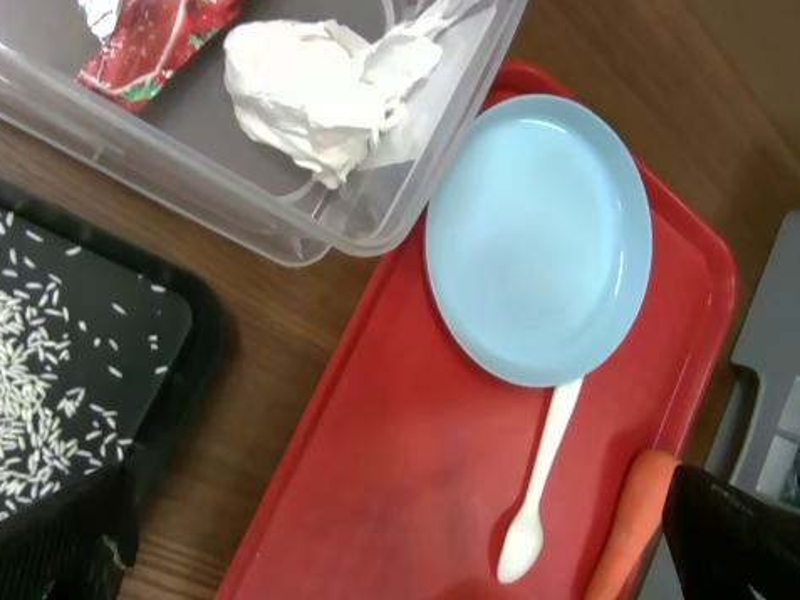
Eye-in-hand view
If the red wrapper is towed to the right on screen, is it being pulled toward the white tissue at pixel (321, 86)?
Answer: yes
Suppose a caption reads 'the white tissue appears on the right side of the red wrapper'. Is the caption correct?
Answer: yes
